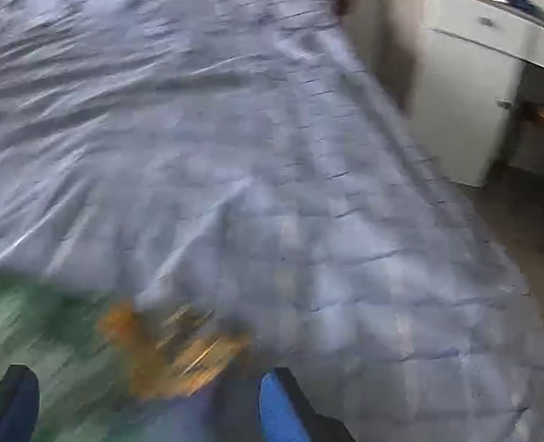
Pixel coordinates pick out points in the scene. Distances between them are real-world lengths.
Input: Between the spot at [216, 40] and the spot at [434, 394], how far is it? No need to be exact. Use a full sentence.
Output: From the spot at [434, 394] to the spot at [216, 40] it is 91 cm.
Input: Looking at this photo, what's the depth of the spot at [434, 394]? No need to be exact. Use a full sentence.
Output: The depth of the spot at [434, 394] is 30 cm.
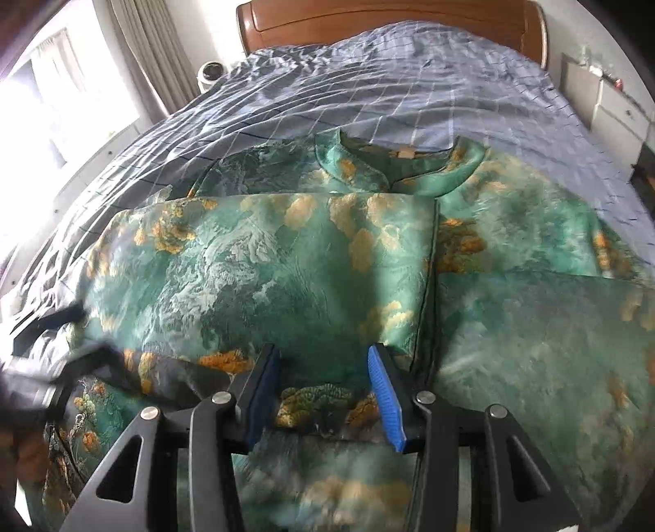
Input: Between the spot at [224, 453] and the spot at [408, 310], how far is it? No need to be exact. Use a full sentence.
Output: From the spot at [408, 310] to the spot at [224, 453] it is 10 cm.
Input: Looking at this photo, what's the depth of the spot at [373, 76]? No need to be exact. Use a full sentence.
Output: The depth of the spot at [373, 76] is 53 cm.
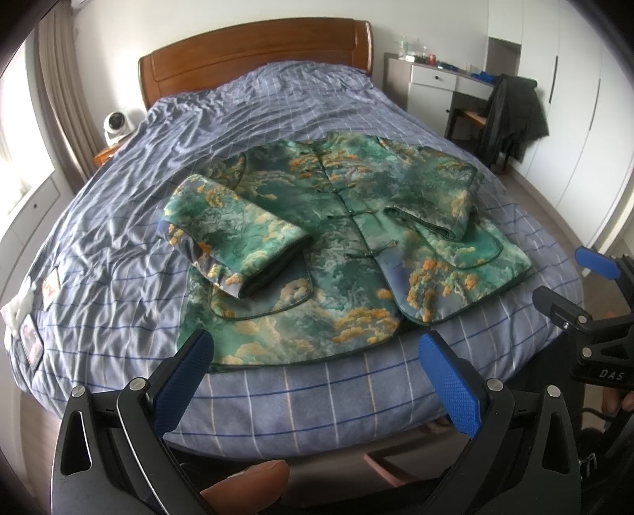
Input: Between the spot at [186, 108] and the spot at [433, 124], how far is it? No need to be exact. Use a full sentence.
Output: From the spot at [433, 124] to the spot at [186, 108] it is 179 cm.
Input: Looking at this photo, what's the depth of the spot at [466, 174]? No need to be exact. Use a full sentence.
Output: The depth of the spot at [466, 174] is 43 cm.
